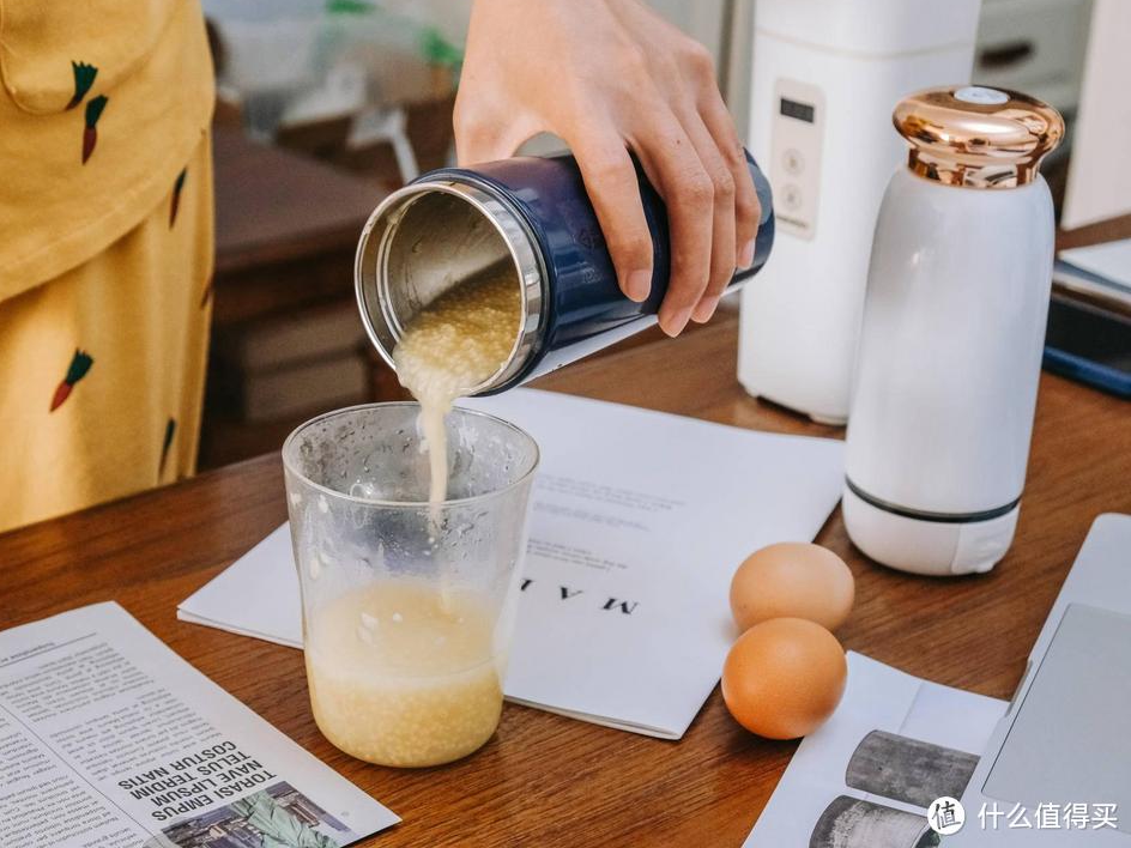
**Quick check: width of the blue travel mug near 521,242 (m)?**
Roughly 0.086 meters.

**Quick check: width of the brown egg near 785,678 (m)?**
Roughly 0.043 meters.

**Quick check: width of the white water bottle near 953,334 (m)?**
Roughly 0.073 meters.

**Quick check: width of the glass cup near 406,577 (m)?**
Roughly 0.079 meters.

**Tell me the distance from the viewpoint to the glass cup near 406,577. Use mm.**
Roughly 788 millimeters from the viewpoint.

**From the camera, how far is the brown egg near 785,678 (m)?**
I'd estimate 0.793 meters.

